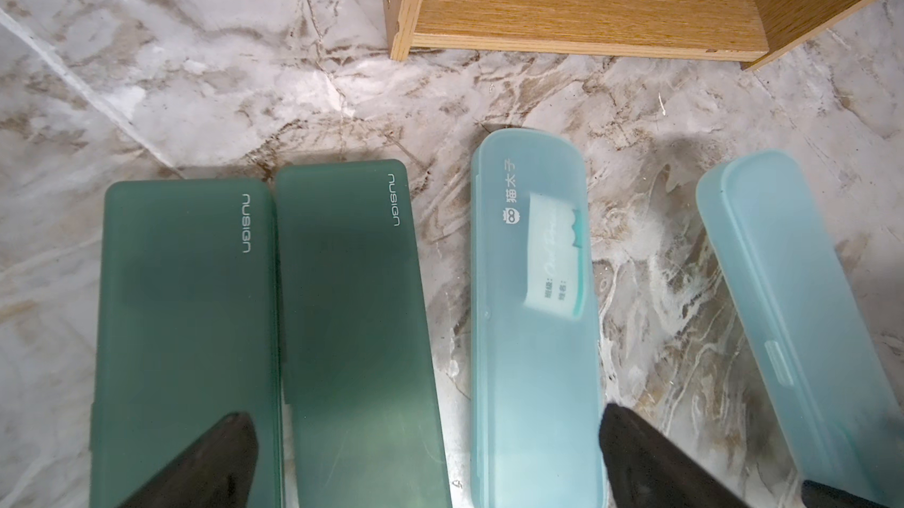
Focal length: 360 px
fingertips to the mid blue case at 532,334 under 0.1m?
No
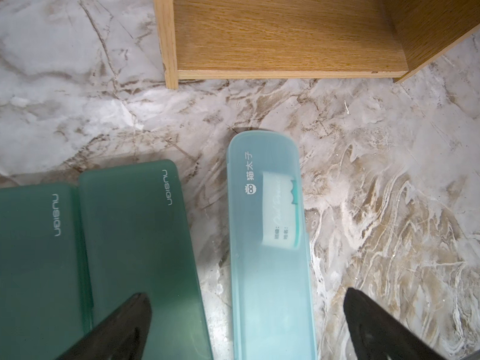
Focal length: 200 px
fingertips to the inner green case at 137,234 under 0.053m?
No
